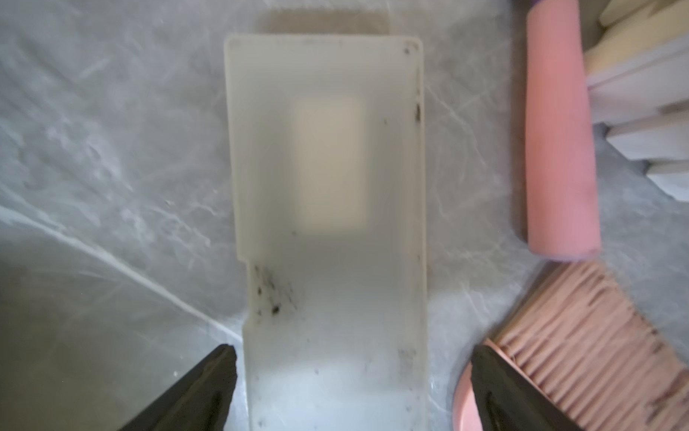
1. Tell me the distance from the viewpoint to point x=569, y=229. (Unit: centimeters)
10.5
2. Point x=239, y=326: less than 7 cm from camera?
no
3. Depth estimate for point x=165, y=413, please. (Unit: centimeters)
6.5
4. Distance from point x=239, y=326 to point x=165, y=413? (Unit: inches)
2.0
